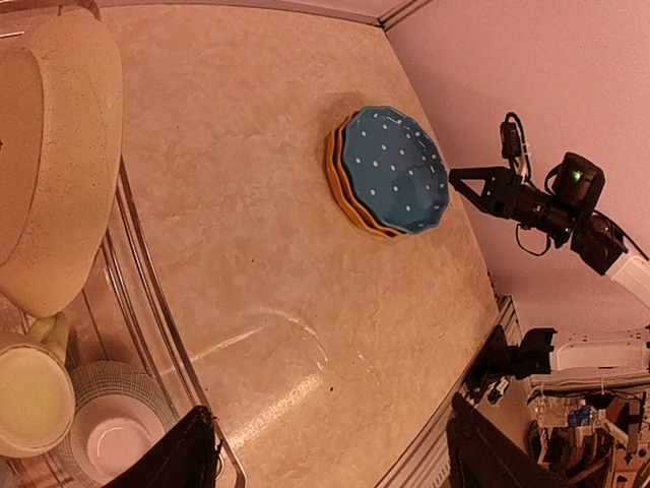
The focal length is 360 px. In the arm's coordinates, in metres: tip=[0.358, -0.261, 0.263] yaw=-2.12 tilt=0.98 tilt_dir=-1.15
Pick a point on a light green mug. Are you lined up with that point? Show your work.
Light green mug: pixel (37, 393)
Where the gripper would land if lowered vertically: (146, 371)
Error right in the picture ≈ -0.089 m
Error up in the picture ≈ -0.011 m
Picture right, in the arm's axes = (cos(yaw), sin(yaw)) = (cos(-2.12), sin(-2.12)) = (-0.522, -0.853)
Picture up, in the arm's axes = (-sin(yaw), cos(yaw)) = (0.853, -0.522)
Move = error right * picture right + error up * picture up = -0.089 * (-0.522, -0.853) + (-0.011) * (0.853, -0.522) = (0.037, 0.082) m
New position = tip + move = (0.358, -0.261) + (0.037, 0.082) = (0.395, -0.179) m
Distance to move = sqrt(0.037^2 + 0.082^2) = 0.090 m
Lined up (within 0.02 m)? 0.090 >= 0.02, so no
